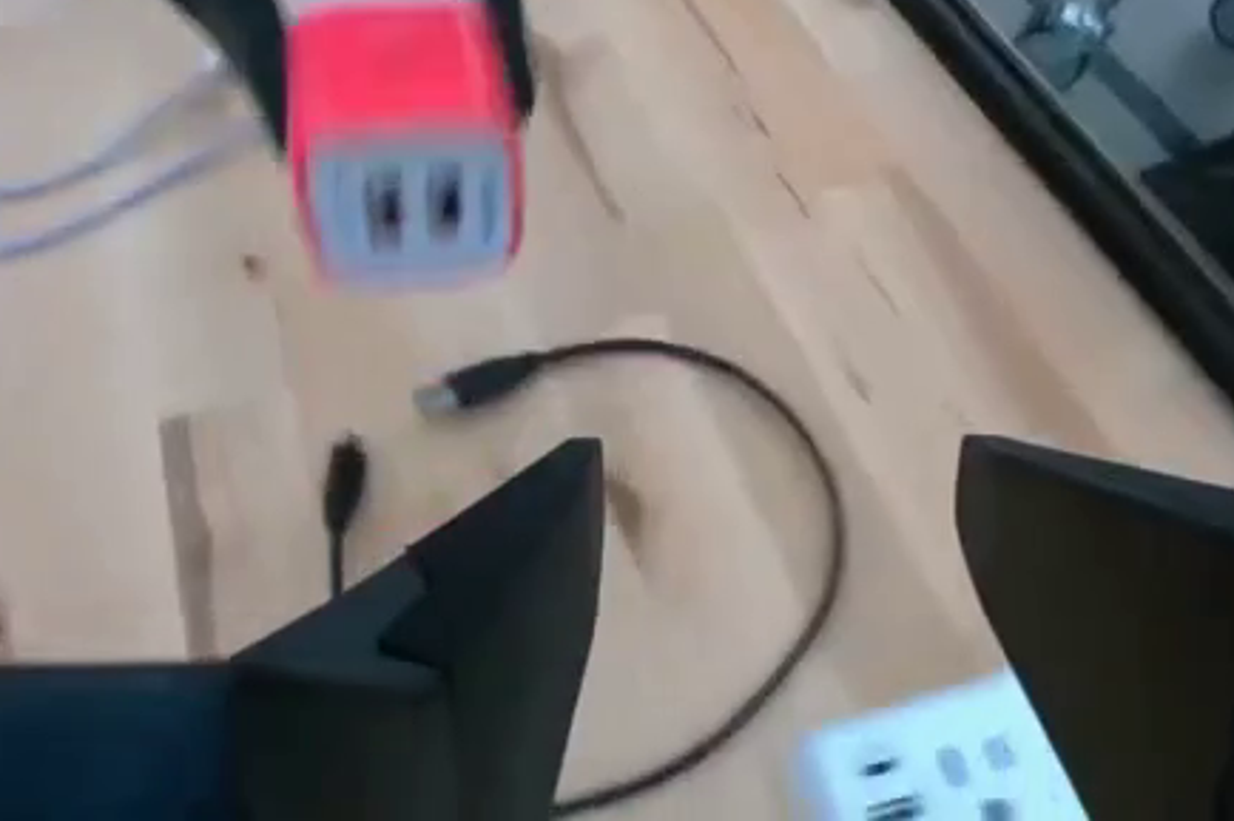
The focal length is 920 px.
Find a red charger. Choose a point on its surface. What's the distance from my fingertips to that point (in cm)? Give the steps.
Where the fingertips would meet: pixel (778, 472), depth ≈ 10.9 cm
Red charger: pixel (405, 123), depth ≈ 12.6 cm
Forward = object depth - fingertip depth = 12.6 - 10.9 = 1.7 cm
Right of the fingertips ≈ -4.9 cm
Down from the fingertips ≈ -4.5 cm
Distance = sqrt(forward^2 + right^2 + down^2) = sqrt(1.7^2 + (-4.9)^2 + (-4.5)^2) = 6.9 cm
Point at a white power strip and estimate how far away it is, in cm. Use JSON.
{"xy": [948, 759], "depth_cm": 23.1}
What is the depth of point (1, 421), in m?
0.305
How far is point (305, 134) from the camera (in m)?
0.125
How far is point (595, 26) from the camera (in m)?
0.442
